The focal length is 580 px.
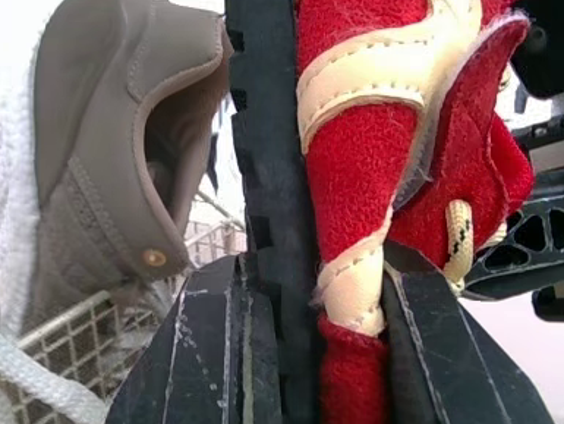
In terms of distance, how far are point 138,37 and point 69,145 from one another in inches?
1.94

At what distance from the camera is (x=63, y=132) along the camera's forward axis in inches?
8.62

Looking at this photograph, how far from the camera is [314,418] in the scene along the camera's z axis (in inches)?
2.97

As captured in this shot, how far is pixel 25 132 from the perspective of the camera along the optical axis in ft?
0.752

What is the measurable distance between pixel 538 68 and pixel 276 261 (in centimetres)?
13.2

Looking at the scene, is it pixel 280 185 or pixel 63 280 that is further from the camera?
pixel 63 280

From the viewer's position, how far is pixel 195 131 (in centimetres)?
27.3

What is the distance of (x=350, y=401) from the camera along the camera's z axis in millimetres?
72

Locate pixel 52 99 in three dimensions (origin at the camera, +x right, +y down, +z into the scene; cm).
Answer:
(-8.9, -4.4, 22.1)

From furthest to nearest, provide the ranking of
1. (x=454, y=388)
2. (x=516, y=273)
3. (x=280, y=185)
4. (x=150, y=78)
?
(x=150, y=78) → (x=516, y=273) → (x=280, y=185) → (x=454, y=388)

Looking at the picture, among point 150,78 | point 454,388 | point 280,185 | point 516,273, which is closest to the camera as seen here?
point 454,388

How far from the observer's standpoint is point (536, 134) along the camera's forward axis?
0.166 metres

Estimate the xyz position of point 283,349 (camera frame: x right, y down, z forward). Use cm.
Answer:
(0.0, 1.9, 7.8)

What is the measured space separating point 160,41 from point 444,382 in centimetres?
18.9

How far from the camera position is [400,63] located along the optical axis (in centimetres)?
8.4

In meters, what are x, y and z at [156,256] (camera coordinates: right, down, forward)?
(-0.049, 0.017, 0.227)

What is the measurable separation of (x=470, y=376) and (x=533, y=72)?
14.1 cm

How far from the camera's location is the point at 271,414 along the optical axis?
0.210 feet

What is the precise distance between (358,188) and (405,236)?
0.018m

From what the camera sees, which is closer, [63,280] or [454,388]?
[454,388]

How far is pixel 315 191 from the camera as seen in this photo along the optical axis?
8.3 centimetres
